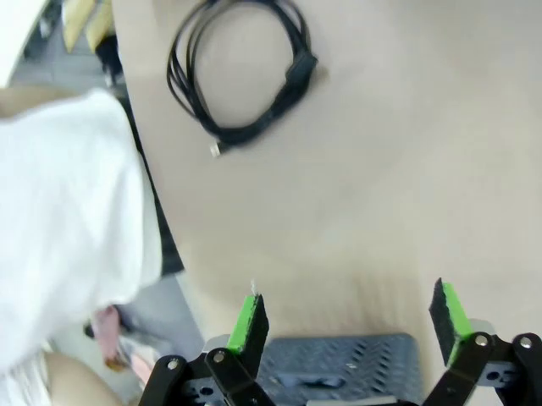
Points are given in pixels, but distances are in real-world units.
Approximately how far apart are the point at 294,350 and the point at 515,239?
0.271 meters

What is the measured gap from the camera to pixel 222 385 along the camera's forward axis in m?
0.079

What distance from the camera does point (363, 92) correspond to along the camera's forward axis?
261 millimetres

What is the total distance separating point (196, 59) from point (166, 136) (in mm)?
110

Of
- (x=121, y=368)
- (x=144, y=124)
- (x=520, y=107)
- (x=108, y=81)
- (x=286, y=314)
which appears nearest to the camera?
(x=520, y=107)

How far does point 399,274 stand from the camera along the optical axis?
28.9 cm

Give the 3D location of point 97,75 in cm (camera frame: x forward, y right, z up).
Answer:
(159.7, -110.2, 83.8)

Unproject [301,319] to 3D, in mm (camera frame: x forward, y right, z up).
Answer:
(360, 36, -137)

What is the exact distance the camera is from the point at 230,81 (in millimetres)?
321

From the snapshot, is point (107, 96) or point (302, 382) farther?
point (107, 96)

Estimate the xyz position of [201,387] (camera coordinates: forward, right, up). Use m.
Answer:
(0.088, -0.024, -0.060)

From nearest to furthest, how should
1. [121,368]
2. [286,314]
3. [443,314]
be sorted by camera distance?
[443,314]
[286,314]
[121,368]

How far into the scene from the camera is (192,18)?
1.043 ft

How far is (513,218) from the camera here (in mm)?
221

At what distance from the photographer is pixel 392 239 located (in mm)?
284

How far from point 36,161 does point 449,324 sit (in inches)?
16.81

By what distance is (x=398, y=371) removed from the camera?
0.793 ft

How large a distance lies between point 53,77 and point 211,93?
7.925 ft

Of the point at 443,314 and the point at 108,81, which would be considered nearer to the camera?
the point at 443,314

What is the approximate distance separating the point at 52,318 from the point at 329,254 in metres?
0.358

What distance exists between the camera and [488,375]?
0.254ft

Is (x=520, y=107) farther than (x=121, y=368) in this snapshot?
No

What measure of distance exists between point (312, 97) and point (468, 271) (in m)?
0.231
